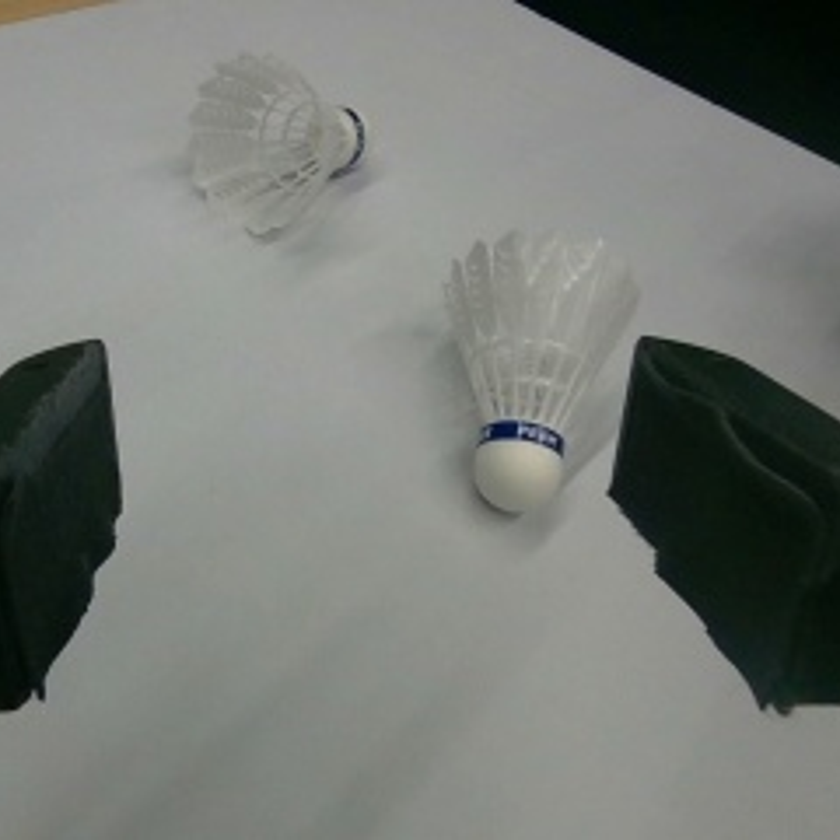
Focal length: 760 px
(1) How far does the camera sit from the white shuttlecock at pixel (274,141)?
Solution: Around 0.310 metres.
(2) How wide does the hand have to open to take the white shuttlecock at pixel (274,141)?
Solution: Around 0.058 metres.
